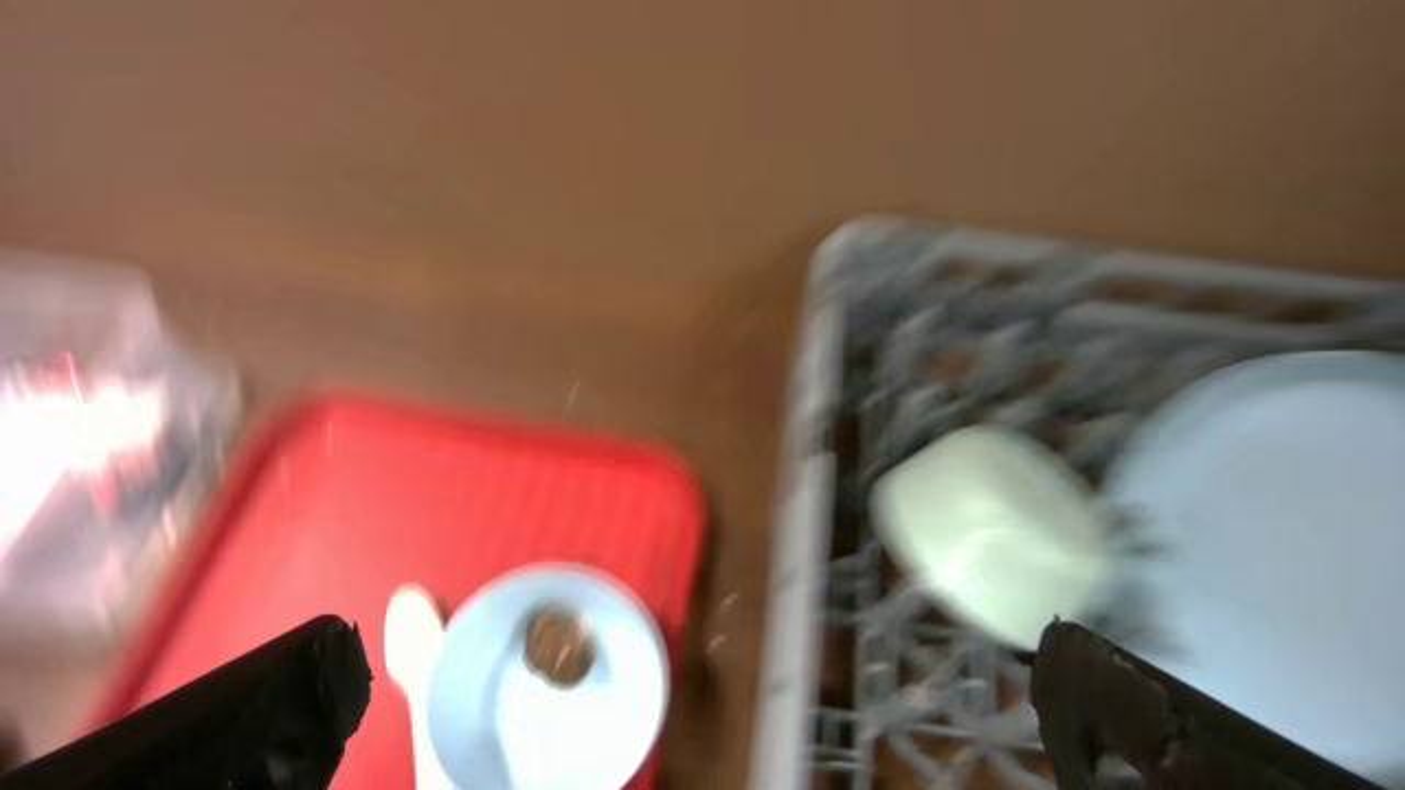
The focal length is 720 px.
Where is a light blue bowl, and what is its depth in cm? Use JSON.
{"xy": [523, 734], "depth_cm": 37.6}
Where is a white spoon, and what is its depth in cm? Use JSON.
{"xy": [411, 613], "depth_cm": 40.2}
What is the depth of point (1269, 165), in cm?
37.2
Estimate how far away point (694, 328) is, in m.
0.52
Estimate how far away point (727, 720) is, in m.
0.39
